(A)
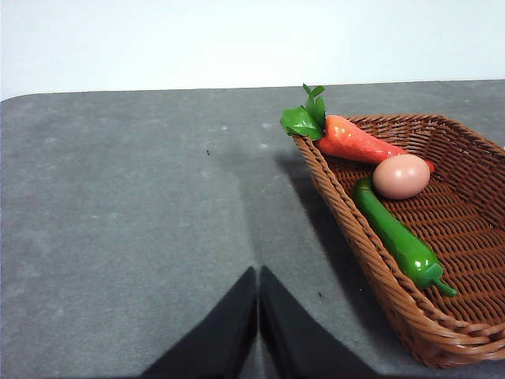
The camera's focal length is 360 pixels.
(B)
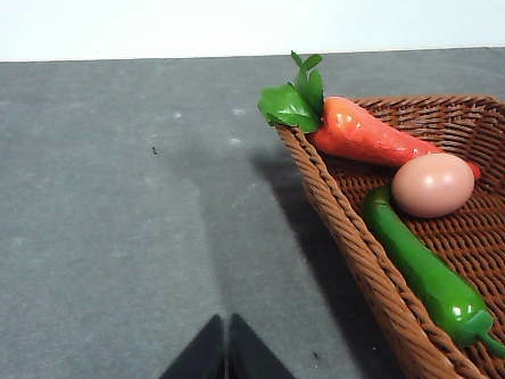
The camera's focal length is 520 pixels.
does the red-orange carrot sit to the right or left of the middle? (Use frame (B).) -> Right.
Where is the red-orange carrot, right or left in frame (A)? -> Right.
